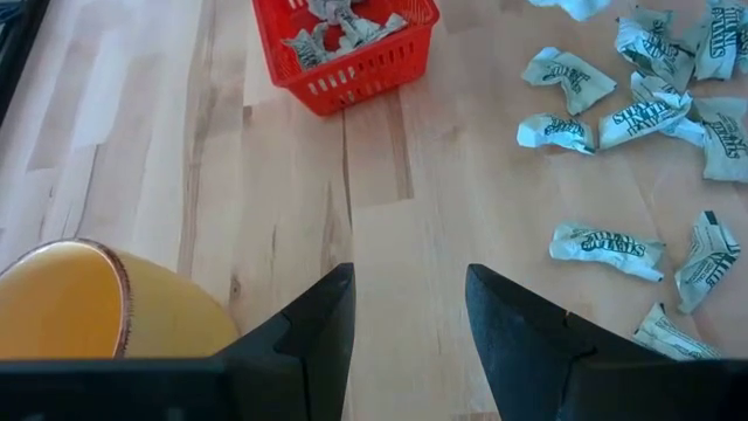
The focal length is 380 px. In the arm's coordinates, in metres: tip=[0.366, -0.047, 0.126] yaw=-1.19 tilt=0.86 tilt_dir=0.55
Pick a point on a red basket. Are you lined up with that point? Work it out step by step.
Red basket: pixel (382, 64)
Spot straight below the gripper: (438, 346)
Offset right in the picture ≈ -0.021 m
Offset up in the picture ≈ 0.172 m
Picture right, in the arm's axes = (cos(yaw), sin(yaw)) = (cos(-1.19), sin(-1.19)) = (0.372, -0.928)
Picture up, in the arm's axes = (-sin(yaw), cos(yaw)) = (0.928, 0.372)
Move = offset right × picture right + offset up × picture up = -0.021 × (0.372, -0.928) + 0.172 × (0.928, 0.372) = (0.152, 0.083) m
New position = tip + move = (0.366, -0.047) + (0.152, 0.083) = (0.518, 0.036) m
Distance to move = √(0.152² + 0.083²) = 0.173 m
Lined up (within 0.02 m)? 0.173 ≥ 0.02, so no
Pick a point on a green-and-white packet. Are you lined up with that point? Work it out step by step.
Green-and-white packet: pixel (582, 243)
Spot straight below the gripper: (438, 346)
Offset right in the picture ≈ 0.083 m
Offset up in the picture ≈ 0.048 m
Picture right, in the arm's axes = (cos(yaw), sin(yaw)) = (cos(-1.19), sin(-1.19)) = (0.372, -0.928)
Picture up, in the arm's axes = (-sin(yaw), cos(yaw)) = (0.928, 0.372)
Move = offset right × picture right + offset up × picture up = 0.083 × (0.372, -0.928) + 0.048 × (0.928, 0.372) = (0.075, -0.059) m
New position = tip + move = (0.366, -0.047) + (0.075, -0.059) = (0.441, -0.106) m
Distance to move = √(0.075² + (-0.059)²) = 0.095 m
Lined up (within 0.02 m)? 0.095 ≥ 0.02, so no
